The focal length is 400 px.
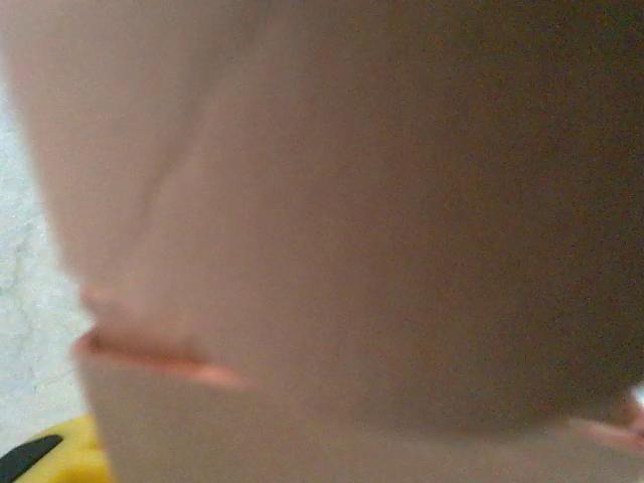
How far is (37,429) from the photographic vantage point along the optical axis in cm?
18.7

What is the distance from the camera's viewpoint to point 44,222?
259mm

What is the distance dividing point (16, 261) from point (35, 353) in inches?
2.54

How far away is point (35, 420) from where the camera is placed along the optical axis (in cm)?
18.9

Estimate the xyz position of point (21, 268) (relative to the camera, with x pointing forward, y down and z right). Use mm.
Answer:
(235, 15, -177)

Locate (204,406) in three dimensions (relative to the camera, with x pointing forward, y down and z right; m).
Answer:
(0.046, 0.019, -0.013)

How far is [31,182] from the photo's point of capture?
10.87 inches

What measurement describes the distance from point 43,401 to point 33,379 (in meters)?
0.014

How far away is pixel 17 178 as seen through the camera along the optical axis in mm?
274

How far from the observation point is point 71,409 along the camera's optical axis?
19.6 cm

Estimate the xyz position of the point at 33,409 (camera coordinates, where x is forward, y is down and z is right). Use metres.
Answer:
(0.191, 0.081, -0.138)

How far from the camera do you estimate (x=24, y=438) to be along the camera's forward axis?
0.601 ft

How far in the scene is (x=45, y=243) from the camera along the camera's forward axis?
0.819 ft

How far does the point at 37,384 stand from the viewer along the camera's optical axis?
0.651ft
